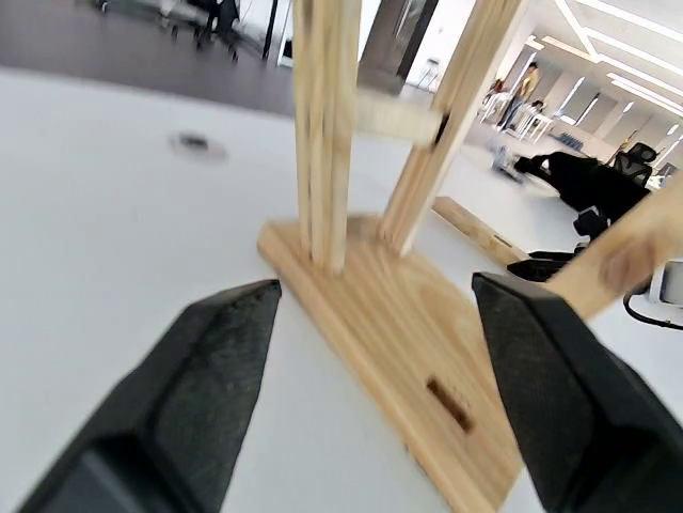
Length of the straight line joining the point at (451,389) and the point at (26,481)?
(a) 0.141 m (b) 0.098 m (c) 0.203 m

c

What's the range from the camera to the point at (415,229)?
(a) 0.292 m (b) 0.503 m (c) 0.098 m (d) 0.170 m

a

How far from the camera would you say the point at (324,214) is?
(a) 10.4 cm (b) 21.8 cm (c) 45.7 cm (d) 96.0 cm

b

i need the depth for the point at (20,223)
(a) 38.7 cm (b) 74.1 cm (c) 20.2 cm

c

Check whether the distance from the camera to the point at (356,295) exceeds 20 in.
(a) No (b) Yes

a

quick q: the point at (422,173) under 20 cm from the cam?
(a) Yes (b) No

b

